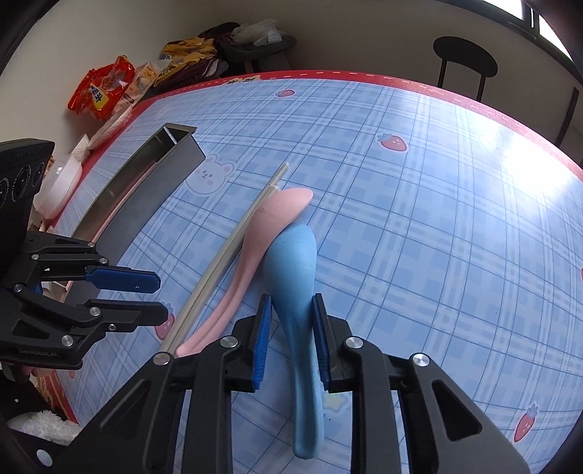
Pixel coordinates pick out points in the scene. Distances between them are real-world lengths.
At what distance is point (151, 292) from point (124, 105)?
2.732ft

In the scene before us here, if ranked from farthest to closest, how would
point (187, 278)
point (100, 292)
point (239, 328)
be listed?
point (100, 292), point (187, 278), point (239, 328)

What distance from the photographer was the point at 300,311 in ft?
0.376

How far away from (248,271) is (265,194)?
0.218 feet

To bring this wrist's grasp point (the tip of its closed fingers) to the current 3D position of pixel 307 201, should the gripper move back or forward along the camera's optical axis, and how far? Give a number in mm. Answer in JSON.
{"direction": "forward", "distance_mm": 26}

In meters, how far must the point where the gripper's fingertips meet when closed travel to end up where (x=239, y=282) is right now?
0.037

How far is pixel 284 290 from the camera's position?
11.9 centimetres

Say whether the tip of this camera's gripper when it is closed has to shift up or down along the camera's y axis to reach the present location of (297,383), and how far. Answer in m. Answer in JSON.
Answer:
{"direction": "down", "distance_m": 0.039}

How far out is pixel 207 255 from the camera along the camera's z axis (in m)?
0.167

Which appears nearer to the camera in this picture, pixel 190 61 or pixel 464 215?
pixel 464 215

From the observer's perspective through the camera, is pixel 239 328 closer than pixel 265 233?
Yes

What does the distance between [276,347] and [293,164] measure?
148 mm

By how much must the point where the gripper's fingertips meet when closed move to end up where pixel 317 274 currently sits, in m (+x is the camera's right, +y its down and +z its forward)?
(0.016, -0.017, 0.011)

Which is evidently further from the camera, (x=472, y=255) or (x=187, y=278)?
(x=187, y=278)

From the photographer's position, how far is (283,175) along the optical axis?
0.188 m

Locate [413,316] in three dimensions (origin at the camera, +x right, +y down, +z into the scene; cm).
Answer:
(7.2, 4.3, 11.3)

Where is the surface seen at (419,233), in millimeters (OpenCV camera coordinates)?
(88, -7, 135)

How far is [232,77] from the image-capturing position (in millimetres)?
374

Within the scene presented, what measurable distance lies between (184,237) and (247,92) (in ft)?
0.887

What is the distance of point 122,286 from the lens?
5.12 inches

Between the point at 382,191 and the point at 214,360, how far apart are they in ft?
0.503

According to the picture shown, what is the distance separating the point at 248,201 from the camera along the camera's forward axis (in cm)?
18.2

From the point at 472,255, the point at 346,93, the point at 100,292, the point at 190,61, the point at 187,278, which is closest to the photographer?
the point at 472,255

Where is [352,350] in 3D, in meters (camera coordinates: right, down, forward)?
(0.023, 0.039, 0.074)

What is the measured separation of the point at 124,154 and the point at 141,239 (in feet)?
0.957

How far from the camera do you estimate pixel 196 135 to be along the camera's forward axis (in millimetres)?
270

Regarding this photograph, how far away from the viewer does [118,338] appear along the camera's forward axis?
15.0 cm
